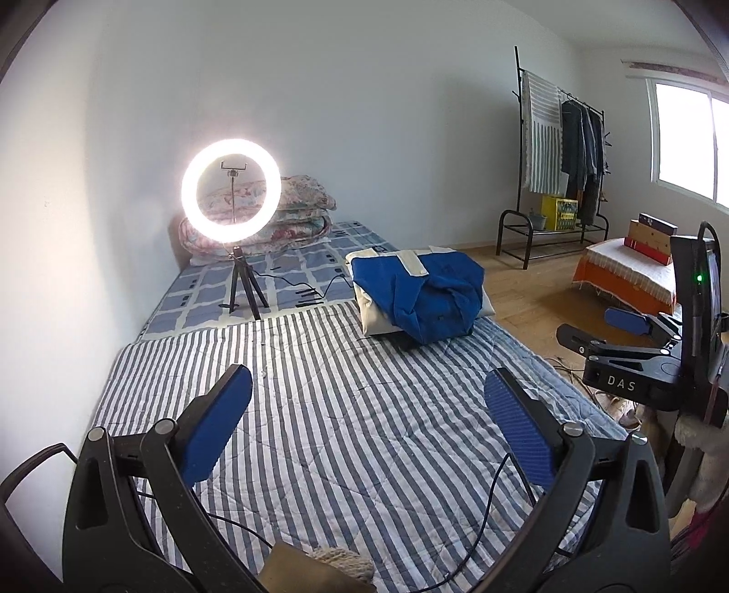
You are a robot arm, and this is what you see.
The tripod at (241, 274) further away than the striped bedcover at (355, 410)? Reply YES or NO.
YES

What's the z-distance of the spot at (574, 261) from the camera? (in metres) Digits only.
1.961

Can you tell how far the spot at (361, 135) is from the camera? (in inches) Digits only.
64.7

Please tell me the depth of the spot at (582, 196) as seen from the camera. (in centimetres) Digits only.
191.6

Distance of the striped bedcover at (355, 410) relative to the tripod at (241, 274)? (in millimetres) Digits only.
475

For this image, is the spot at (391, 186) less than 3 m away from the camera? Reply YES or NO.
YES

